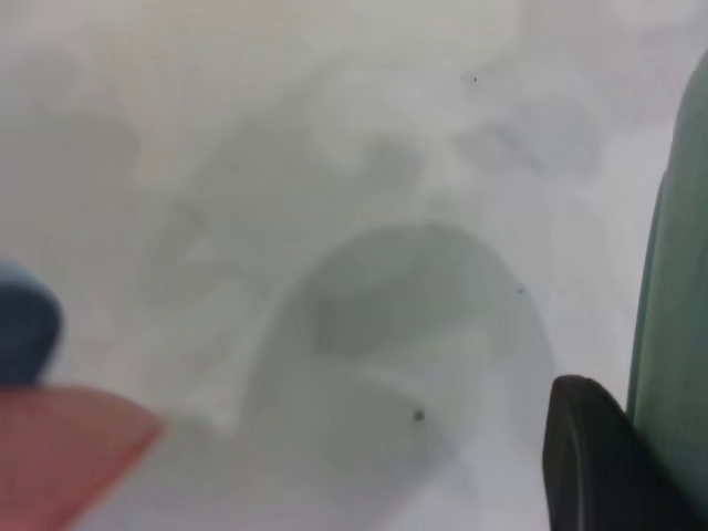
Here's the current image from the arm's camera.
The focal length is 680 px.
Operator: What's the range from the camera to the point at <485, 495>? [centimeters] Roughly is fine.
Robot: The point at <485, 495> sits about 31 centimeters away.
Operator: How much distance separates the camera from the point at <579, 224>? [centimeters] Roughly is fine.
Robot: Looks like 37 centimeters.
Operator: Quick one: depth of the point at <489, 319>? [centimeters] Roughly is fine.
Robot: Somewhere near 33 centimeters.
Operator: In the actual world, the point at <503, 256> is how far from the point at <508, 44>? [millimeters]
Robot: approx 125 millimeters
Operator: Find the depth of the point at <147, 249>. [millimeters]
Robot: About 284 millimeters from the camera.
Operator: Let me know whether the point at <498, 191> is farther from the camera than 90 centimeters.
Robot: no
